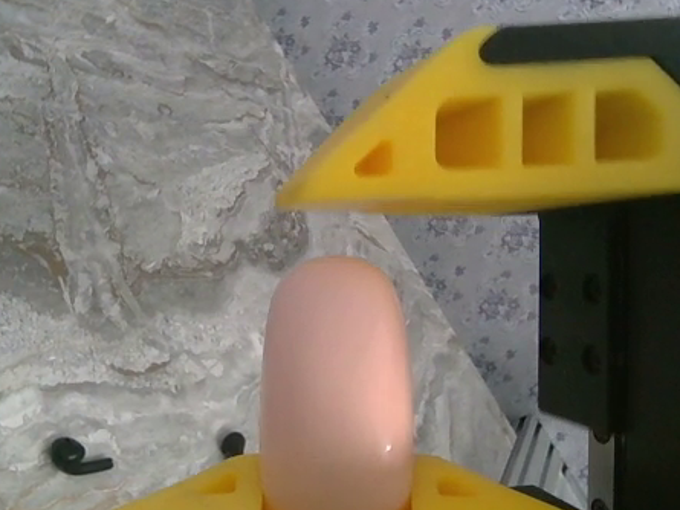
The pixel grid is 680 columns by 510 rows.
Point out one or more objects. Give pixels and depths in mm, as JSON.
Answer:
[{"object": "black earbud", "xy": [77, 455], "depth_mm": 282}, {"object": "pale pink round charging case", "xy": [333, 403], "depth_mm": 72}]

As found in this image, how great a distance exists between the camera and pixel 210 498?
7.3 centimetres

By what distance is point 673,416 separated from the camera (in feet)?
0.389

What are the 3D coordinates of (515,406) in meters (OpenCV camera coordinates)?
(0.213, 0.185, 0.727)

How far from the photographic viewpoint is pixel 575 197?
9.9 cm

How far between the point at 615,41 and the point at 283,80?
57.1 cm

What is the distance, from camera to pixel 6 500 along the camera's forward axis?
0.255 metres

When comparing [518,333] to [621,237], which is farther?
[518,333]

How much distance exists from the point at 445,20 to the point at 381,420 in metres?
0.643

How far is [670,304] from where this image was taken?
0.120 metres

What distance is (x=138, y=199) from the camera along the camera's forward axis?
39.7 centimetres

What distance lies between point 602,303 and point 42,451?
258 mm

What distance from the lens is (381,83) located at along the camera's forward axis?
2.279 ft

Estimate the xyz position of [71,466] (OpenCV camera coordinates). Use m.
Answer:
(-0.128, 0.101, 0.279)

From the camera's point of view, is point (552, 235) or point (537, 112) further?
point (552, 235)

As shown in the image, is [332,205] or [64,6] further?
[64,6]

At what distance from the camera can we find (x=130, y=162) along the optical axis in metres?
0.408

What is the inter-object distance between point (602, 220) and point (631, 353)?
0.029 metres
